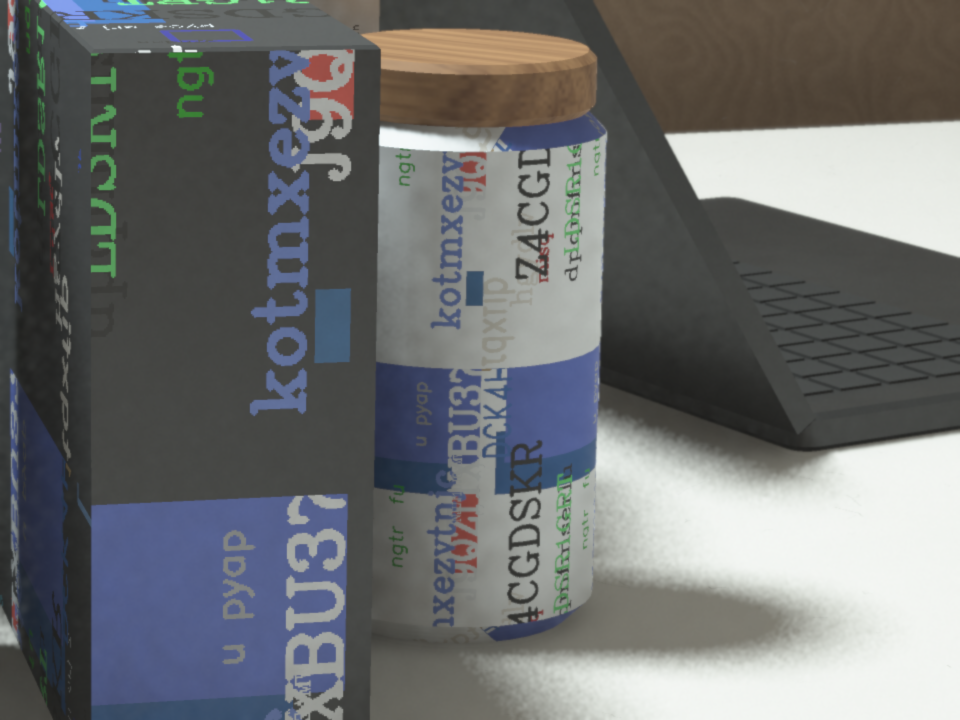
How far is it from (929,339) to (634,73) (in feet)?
1.85

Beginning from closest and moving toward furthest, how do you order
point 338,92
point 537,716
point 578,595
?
point 338,92 < point 537,716 < point 578,595

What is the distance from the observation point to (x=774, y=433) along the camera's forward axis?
3.614 feet

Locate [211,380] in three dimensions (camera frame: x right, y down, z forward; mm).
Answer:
(-56, 4, 769)

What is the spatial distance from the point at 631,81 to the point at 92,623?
0.31 metres

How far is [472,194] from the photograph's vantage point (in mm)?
873

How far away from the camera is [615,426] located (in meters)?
1.12

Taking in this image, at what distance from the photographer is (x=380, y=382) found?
88.8 cm

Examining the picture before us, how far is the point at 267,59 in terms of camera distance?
0.76 m

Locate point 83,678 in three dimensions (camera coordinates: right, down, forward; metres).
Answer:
(-0.085, 0.068, 0.789)

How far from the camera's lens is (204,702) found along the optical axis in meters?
0.79

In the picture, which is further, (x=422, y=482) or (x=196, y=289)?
(x=422, y=482)

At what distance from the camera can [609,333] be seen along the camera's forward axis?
1149 millimetres

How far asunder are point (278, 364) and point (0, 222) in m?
0.15

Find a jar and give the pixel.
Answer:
(486,333)

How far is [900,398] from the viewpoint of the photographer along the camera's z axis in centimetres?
111.6

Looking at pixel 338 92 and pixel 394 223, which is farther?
pixel 394 223

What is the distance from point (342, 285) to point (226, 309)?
0.03m
